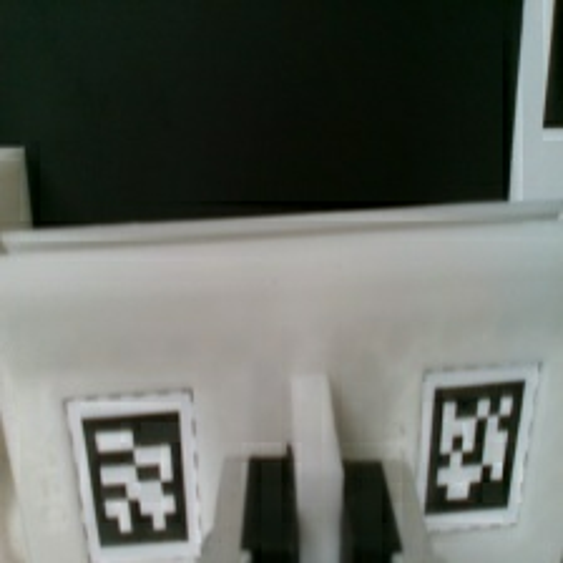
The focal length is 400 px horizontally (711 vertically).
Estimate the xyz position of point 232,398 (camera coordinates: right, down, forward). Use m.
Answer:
(-0.015, 0.019, 0.109)

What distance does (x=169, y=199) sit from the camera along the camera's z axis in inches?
5.58

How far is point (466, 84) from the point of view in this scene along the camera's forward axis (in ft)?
0.467

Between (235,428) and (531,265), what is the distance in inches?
3.25

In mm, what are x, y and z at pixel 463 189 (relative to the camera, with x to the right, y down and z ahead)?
(66, -18, 149)

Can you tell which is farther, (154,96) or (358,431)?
(154,96)

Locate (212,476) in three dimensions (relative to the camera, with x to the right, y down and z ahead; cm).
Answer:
(-2.1, 3.2, 11.3)

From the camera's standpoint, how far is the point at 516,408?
0.113 m

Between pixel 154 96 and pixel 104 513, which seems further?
pixel 154 96

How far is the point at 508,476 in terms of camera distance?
0.388 ft

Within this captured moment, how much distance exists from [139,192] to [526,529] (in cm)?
14.1

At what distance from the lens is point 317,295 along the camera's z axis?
103mm

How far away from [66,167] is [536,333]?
5.90 inches

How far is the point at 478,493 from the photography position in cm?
11.9

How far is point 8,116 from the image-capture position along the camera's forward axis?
13.4 centimetres

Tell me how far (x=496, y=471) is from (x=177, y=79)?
0.123m

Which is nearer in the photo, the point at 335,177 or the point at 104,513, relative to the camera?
the point at 104,513

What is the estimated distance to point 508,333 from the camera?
0.354ft

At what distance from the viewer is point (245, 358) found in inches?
4.18

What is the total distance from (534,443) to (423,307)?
1.73 inches

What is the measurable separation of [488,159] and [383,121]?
41 millimetres
